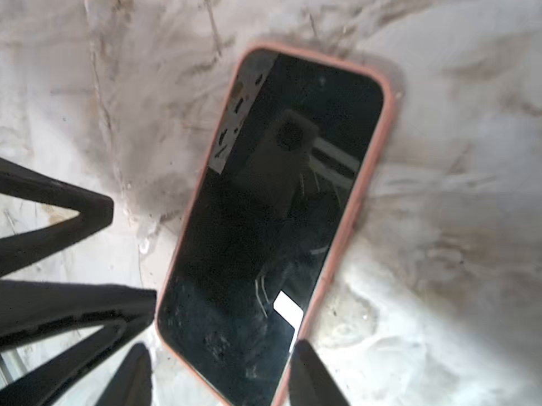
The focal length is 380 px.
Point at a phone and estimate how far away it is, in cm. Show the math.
Location: (277, 221)
Opposite edges: (206, 384), (329, 57)
Size in the image = sqrt((329 - 206)**2 + (384 - 57)**2) = 349 px
Real size ~ 14.9 cm
Distance = focal length * real size / size in the image = 380 * 14.9 / 349 = 16.2 cm
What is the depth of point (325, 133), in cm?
15.5
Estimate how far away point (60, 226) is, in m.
0.18
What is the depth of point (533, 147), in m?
0.13
